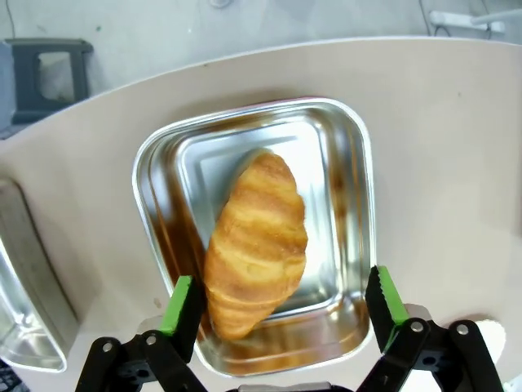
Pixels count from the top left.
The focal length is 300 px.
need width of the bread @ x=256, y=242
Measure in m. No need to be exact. My estimate is 0.06 meters.
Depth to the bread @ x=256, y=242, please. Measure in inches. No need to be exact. Roughly 7 inches from the viewpoint.
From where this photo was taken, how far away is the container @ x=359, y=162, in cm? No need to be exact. About 16 centimeters.
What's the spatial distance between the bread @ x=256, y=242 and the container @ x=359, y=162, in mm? Just about 75 millimeters.
